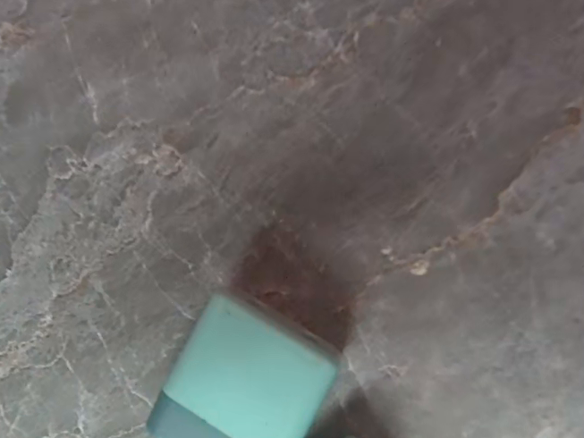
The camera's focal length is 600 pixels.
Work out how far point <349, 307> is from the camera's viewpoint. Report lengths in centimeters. 18.4 cm
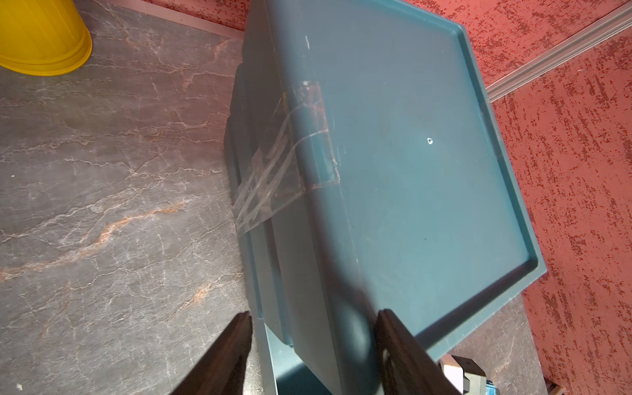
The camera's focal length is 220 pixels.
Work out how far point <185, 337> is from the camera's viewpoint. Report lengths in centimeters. 24.3 cm
